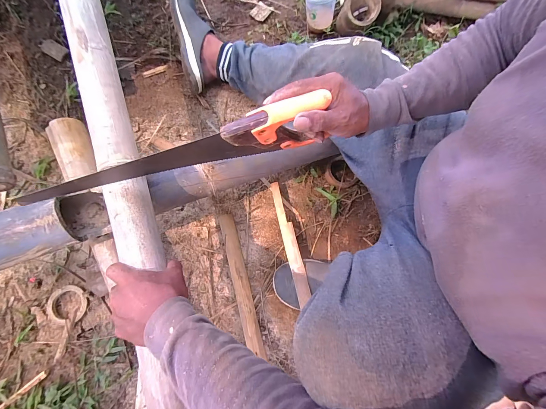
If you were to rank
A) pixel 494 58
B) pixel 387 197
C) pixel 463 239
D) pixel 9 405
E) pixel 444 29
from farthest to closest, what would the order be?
pixel 444 29 > pixel 9 405 > pixel 387 197 > pixel 494 58 > pixel 463 239

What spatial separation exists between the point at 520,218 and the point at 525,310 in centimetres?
5.9

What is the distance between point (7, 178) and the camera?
20.22 inches

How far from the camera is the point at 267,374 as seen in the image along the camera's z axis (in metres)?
0.26

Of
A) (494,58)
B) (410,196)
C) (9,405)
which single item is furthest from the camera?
(9,405)

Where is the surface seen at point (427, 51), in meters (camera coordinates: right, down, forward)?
(0.412, -0.410, 0.701)

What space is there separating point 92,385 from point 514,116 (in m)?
0.81

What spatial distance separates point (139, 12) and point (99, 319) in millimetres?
829

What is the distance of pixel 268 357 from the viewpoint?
575 mm

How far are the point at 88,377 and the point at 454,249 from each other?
0.72 metres

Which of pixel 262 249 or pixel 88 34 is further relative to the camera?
pixel 262 249

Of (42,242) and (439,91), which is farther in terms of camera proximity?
(42,242)

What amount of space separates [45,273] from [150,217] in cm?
42.8

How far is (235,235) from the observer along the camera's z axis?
2.047 ft

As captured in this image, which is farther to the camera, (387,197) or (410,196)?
(387,197)

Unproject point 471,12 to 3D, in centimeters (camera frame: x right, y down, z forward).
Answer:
(54.8, -53.2, 72.6)

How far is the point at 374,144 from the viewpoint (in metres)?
0.47

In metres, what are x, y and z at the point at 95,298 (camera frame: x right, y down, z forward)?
(-0.402, 0.213, 0.594)

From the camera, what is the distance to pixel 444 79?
329 millimetres

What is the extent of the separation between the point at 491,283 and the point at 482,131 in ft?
0.47

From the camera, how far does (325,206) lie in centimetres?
64.5

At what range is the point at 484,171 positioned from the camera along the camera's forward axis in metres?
0.22

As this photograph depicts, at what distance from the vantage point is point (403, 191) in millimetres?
422
